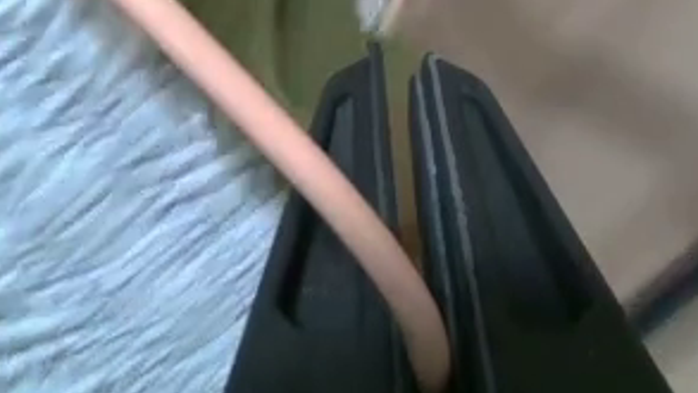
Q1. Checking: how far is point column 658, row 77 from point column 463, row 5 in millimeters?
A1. About 140 mm.

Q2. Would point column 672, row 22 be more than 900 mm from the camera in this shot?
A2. No.

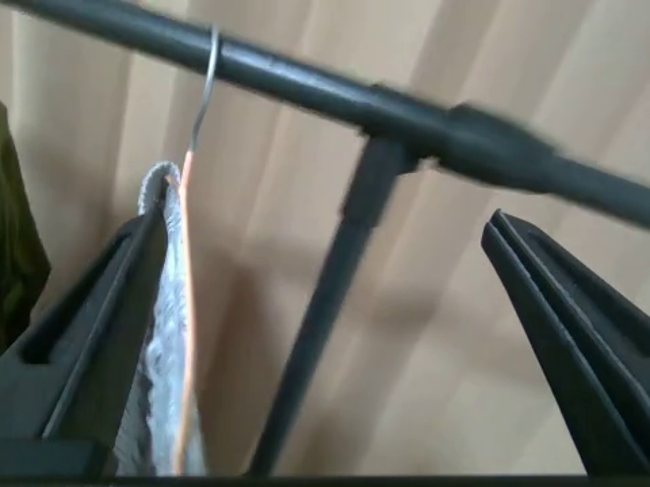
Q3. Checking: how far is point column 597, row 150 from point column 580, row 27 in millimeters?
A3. About 104 mm.

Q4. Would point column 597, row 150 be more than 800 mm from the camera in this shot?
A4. No.

